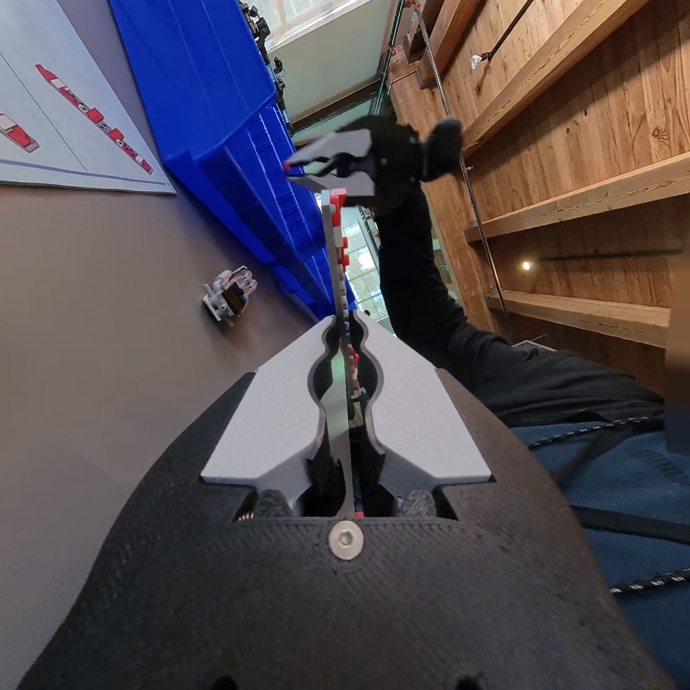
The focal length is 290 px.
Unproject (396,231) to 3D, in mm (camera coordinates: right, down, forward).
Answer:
(82, -179, 456)

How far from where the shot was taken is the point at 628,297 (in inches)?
114.64

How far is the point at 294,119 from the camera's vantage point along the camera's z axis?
15.989 feet

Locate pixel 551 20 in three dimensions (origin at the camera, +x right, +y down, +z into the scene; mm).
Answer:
(1825, -2861, 2554)

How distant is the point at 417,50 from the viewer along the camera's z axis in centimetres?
424.8

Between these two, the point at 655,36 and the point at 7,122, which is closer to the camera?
the point at 7,122

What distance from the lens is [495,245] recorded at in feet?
15.537

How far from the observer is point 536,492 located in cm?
6.1

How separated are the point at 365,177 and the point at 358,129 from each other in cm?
4.8

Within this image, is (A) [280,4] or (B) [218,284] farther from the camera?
(A) [280,4]

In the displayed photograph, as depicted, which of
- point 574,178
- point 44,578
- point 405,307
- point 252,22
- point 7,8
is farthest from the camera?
point 574,178

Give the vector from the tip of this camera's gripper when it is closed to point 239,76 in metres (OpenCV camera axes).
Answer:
(-0.078, -0.182, 0.061)

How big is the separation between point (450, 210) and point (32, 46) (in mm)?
5566

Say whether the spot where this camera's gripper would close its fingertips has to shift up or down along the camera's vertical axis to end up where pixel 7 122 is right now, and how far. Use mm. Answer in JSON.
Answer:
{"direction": "up", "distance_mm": 66}

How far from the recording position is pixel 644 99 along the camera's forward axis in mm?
2149

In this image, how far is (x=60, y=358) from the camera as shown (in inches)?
3.62

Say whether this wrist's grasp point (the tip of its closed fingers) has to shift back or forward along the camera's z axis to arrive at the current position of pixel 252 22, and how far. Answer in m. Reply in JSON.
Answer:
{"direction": "forward", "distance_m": 1.583}

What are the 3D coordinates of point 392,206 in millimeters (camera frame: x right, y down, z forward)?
(61, -179, 375)

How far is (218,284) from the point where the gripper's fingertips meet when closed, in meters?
0.101

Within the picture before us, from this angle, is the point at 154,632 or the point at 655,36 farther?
the point at 655,36

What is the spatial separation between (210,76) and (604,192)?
3.304 meters

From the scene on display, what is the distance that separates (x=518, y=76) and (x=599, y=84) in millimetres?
693

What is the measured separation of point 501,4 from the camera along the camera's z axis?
9.653 feet

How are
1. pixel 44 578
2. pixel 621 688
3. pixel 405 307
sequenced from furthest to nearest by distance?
pixel 405 307
pixel 44 578
pixel 621 688

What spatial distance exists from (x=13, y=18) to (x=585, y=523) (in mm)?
489

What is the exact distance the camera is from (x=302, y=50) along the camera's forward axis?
359.3 cm

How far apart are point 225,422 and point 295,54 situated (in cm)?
511.4
